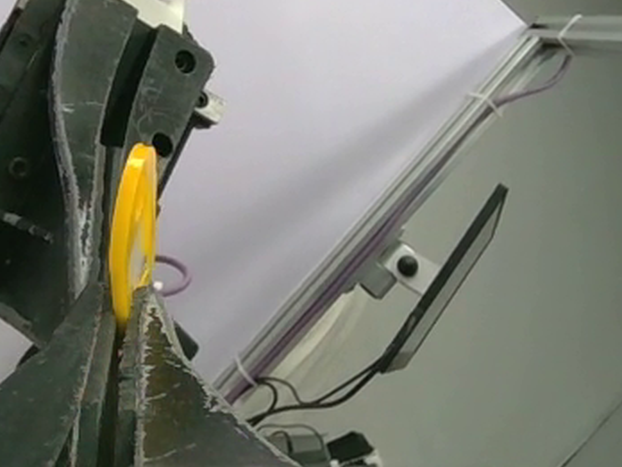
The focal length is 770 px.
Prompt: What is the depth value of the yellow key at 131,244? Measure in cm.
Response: 12.3 centimeters

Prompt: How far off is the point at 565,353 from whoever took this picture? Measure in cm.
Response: 305.8 centimeters

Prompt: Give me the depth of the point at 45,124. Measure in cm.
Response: 22.5 centimeters

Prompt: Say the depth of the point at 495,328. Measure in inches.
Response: 115.0 inches

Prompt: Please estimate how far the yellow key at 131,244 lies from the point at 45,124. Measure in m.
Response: 0.120 meters

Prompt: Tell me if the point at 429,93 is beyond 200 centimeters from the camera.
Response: no

